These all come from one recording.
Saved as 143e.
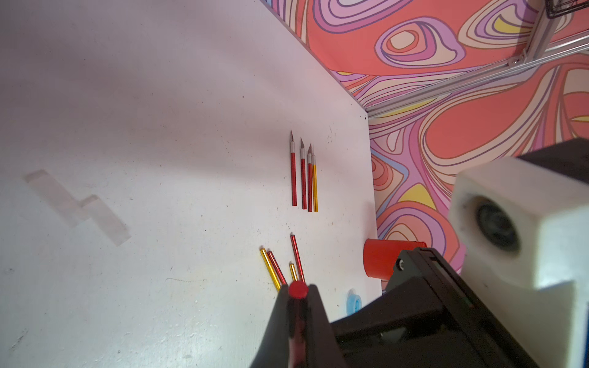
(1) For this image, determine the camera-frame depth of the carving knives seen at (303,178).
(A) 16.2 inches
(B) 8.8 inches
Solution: A
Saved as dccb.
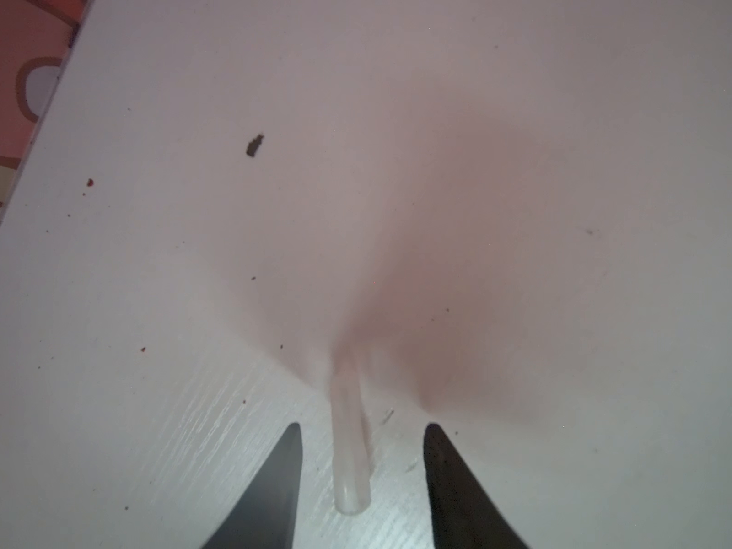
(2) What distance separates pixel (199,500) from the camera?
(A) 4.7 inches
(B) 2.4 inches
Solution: A
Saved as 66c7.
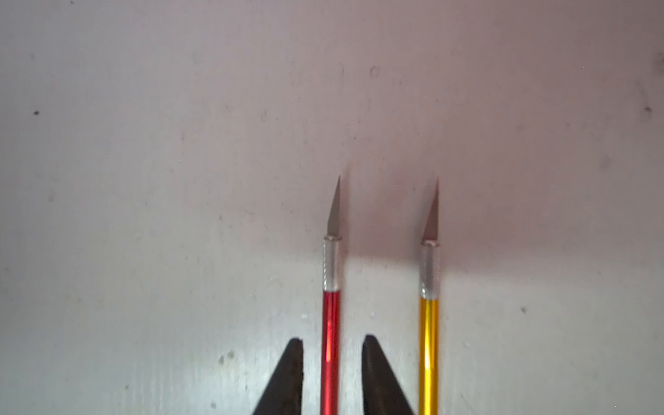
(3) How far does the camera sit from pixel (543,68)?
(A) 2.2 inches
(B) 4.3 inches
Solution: B
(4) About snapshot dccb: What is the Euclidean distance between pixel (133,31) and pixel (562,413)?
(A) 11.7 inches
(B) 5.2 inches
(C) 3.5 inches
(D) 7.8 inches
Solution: D
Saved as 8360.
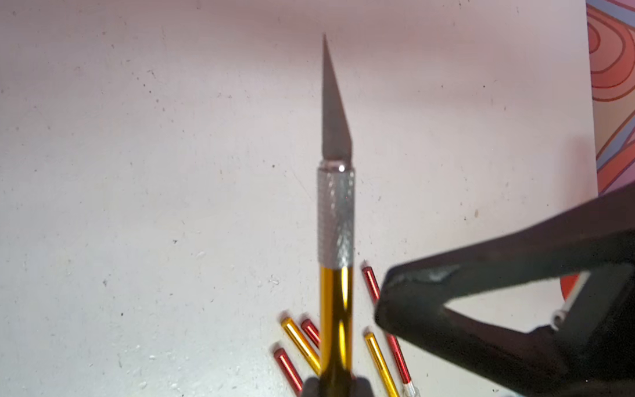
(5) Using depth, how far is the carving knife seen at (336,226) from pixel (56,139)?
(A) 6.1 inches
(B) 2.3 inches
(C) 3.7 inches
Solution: A
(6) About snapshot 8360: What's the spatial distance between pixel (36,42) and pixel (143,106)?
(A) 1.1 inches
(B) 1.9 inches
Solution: B
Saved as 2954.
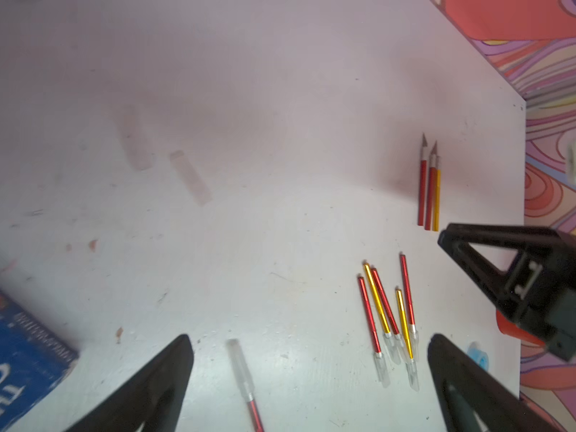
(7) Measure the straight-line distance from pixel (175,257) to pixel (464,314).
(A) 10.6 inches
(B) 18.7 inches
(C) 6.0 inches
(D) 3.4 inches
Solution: B
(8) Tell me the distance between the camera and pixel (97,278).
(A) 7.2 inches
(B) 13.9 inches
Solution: A
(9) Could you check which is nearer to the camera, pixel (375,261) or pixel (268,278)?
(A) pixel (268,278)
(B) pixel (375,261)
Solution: A
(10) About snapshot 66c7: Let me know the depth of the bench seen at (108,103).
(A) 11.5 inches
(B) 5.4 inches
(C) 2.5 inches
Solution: B
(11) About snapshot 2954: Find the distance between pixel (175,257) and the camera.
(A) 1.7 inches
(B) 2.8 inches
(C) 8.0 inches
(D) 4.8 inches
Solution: C
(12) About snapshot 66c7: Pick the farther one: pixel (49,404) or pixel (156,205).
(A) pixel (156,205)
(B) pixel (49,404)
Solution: B
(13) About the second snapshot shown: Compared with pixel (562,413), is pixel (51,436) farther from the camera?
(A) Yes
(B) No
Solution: A
